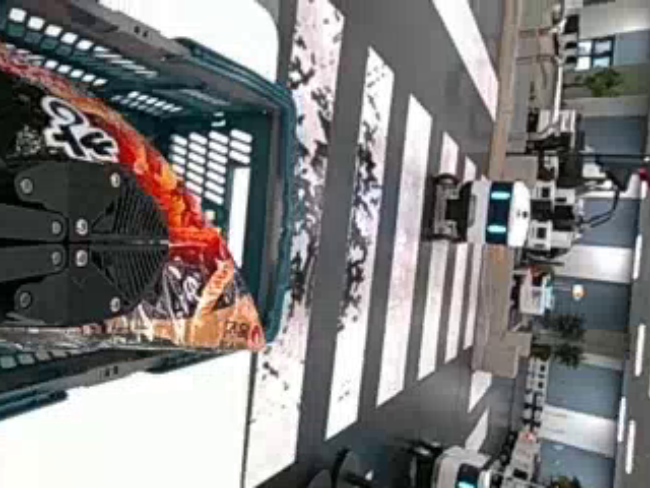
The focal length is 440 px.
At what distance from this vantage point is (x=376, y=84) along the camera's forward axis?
8.747 feet

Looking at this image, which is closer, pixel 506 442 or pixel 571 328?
pixel 506 442

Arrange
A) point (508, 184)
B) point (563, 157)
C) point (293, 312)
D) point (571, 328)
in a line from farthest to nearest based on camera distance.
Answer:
point (571, 328) → point (563, 157) → point (508, 184) → point (293, 312)

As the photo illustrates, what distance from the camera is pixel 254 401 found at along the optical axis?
187.3cm

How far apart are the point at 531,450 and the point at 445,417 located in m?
7.25

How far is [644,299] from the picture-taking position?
35.170 ft

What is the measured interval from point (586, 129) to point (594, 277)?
4470 mm

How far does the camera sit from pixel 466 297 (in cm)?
547.2

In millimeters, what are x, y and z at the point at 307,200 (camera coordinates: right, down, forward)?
(-85, -209, 2105)

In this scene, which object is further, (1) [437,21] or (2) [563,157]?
(2) [563,157]

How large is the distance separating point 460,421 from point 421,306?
288.8cm

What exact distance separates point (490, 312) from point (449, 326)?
1.98m

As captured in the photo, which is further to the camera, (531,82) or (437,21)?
(531,82)

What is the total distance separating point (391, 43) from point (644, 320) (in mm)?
10820

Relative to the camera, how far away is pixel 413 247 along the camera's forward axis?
3.52 meters

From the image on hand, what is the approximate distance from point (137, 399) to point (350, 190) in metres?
2.11

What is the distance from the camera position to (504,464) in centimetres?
932.6

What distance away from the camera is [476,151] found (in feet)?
17.06

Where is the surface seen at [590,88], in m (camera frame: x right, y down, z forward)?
(7.632, -4.495, 12.909)

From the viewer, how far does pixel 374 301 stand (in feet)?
9.61

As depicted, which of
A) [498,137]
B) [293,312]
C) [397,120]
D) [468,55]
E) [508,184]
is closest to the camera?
[293,312]

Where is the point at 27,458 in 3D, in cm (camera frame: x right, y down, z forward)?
(-24.5, 17.7, 35.0)

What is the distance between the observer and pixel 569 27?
11826mm
